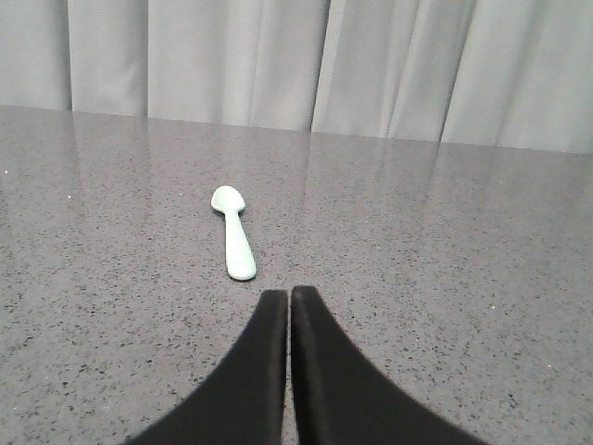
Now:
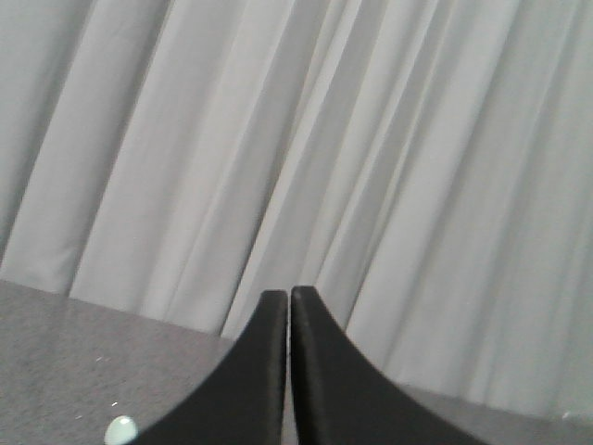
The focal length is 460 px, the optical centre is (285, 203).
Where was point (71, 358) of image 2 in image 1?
[164, 158]
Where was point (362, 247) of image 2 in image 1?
out of view
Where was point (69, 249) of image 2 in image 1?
[132, 65]
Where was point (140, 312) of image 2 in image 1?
[222, 121]
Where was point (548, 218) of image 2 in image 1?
out of view
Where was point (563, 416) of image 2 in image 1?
out of view
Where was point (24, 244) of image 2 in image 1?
[85, 67]
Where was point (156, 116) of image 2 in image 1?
out of view
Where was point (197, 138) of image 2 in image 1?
out of view
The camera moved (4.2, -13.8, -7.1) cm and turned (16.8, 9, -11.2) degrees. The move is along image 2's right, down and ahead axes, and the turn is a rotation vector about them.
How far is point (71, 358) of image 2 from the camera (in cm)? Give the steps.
Same point in image 1: (164, 158)
Lens distortion: small
With the camera's turn undone = (164, 158) rotated by (-16.8, -9, 11.2) degrees = (80, 263)
Parallax in y = 263 - 358 = -95 px
Pixels from centre = 263 - 203 = 60 px
Depth = (focal length * move down - pixels from centre * move ahead) / parallax = (460 * (-13.8) - 60 * (-7.1)) / (-95) = (-6348 - (-426)) / (-95) = -5922 / (-95) = 62.3 cm
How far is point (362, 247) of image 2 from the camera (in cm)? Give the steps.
Same point in image 1: out of view, so can't triangulate
Estimated depth ≈ 90.2 cm
